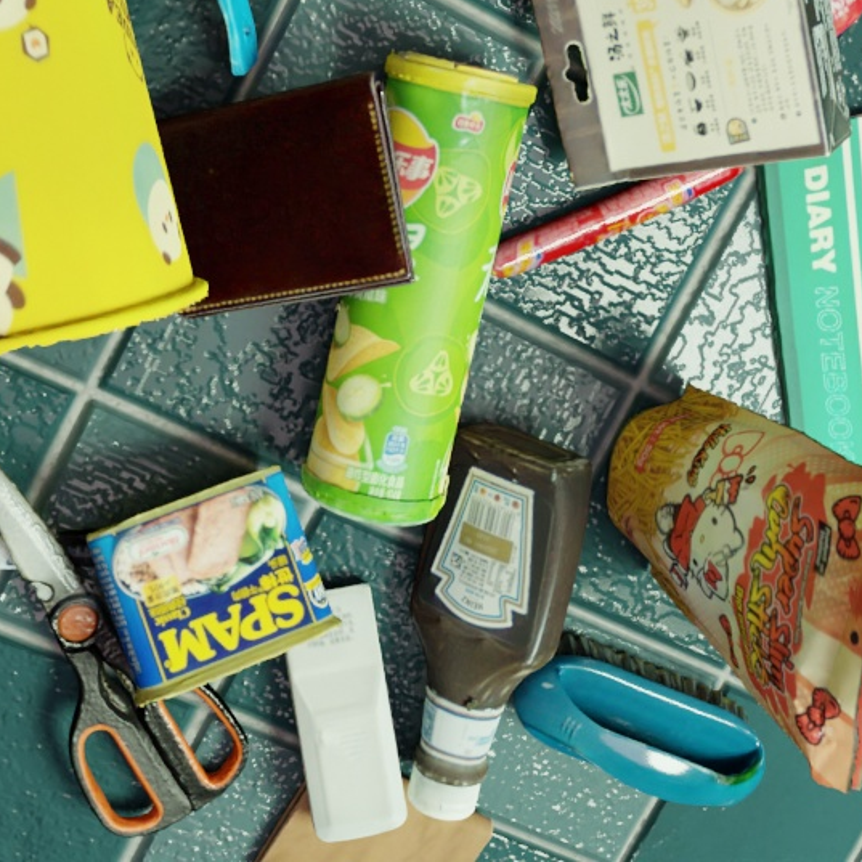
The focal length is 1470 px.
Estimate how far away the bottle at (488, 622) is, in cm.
73.5
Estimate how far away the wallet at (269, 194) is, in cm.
67.1
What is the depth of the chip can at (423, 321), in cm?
69.7
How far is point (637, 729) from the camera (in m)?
0.73
